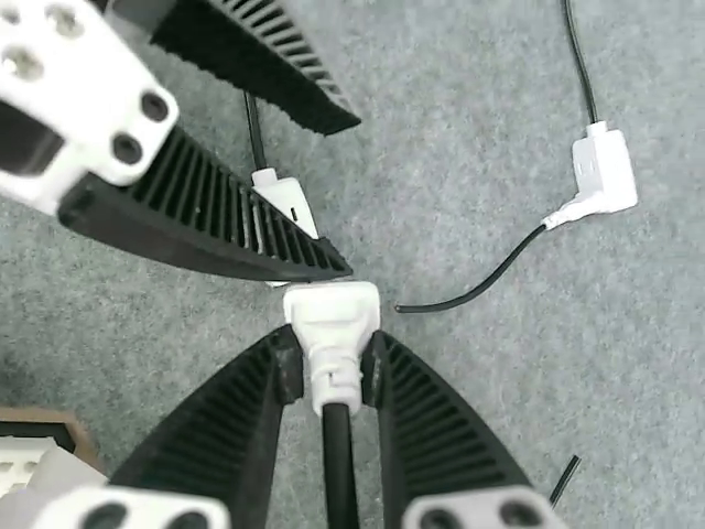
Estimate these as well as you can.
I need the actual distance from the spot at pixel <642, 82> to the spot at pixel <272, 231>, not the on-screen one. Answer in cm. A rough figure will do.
around 36cm
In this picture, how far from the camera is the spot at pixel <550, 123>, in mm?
around 340mm
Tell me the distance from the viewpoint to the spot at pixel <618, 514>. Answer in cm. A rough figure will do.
around 38cm
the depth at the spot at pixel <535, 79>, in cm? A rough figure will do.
around 33cm
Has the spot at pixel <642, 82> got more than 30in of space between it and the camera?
no
